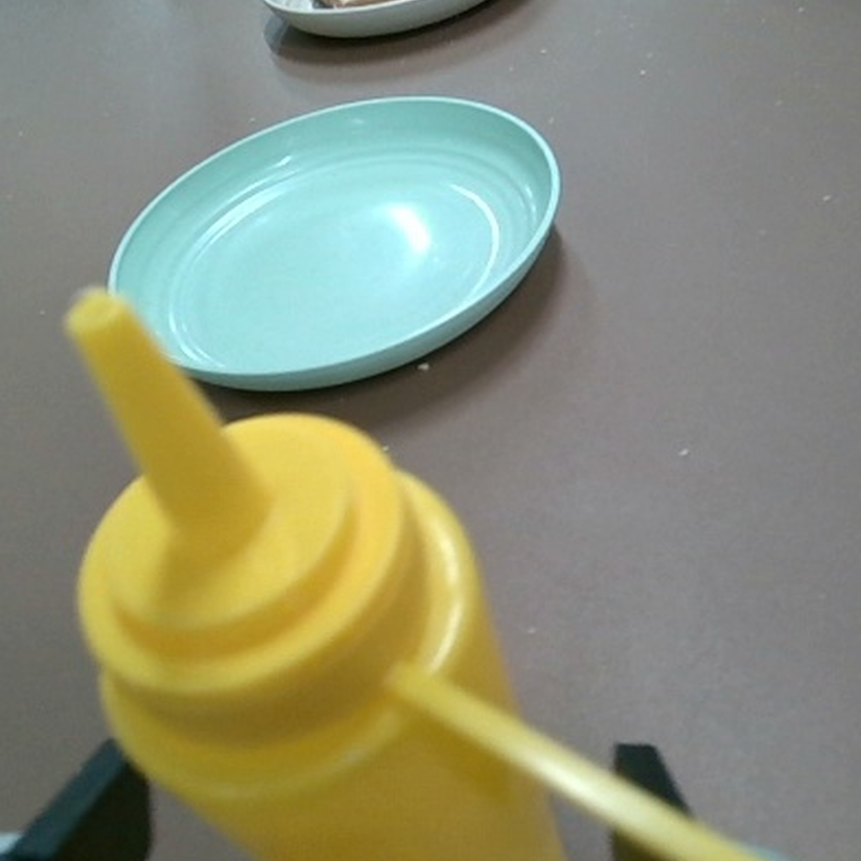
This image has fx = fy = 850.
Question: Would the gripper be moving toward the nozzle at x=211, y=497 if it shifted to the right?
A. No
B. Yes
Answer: A. No

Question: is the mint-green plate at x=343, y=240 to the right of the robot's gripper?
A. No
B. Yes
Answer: A. No

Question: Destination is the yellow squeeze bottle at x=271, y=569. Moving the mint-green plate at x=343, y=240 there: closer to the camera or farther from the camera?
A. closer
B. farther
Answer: A. closer

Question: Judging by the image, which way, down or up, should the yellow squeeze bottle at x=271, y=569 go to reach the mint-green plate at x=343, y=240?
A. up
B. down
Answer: A. up

